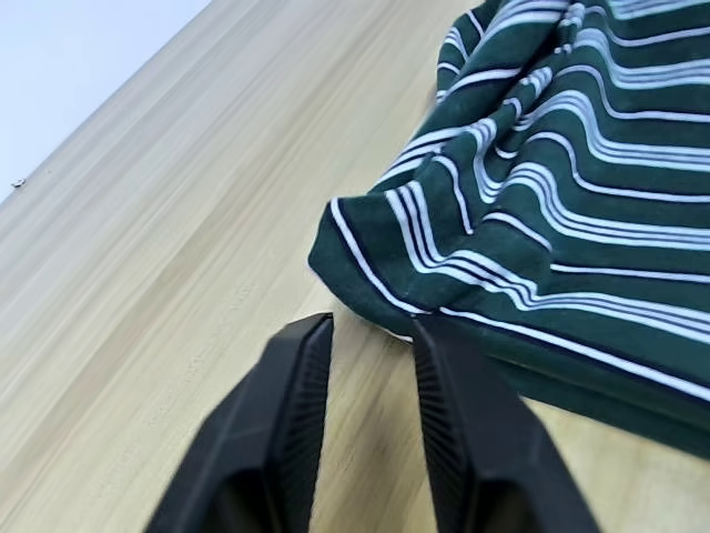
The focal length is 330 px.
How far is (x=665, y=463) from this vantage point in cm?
9.3

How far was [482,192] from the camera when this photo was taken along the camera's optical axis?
0.138 m

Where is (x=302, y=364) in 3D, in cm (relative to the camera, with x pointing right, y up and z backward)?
(-1.2, -1.6, -7.1)

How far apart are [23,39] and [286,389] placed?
2.249 feet

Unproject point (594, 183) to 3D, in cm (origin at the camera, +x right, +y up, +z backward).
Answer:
(8.8, 3.9, -12.6)

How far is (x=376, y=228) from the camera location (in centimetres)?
11.6

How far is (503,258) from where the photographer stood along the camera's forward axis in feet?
0.394

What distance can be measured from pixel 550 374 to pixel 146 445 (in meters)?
0.166

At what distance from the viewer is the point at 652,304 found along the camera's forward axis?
0.107m

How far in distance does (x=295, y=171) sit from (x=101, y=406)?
17.2 centimetres

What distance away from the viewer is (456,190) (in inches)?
5.17

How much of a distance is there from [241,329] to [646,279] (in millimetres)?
165

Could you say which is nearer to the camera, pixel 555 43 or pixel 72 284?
pixel 555 43

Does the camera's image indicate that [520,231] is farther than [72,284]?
No

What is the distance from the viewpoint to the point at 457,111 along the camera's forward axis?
0.484 ft

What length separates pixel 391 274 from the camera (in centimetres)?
11.4

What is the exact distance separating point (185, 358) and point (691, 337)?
0.653 feet

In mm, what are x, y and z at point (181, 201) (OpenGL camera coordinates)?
(-135, 66, -255)

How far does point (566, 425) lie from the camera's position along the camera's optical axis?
0.347 ft

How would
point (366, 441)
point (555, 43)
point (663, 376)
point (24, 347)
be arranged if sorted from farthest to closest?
1. point (24, 347)
2. point (555, 43)
3. point (366, 441)
4. point (663, 376)

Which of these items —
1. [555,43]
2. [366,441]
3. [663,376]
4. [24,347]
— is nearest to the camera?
[663,376]

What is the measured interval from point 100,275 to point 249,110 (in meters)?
0.180

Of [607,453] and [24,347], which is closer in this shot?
[607,453]
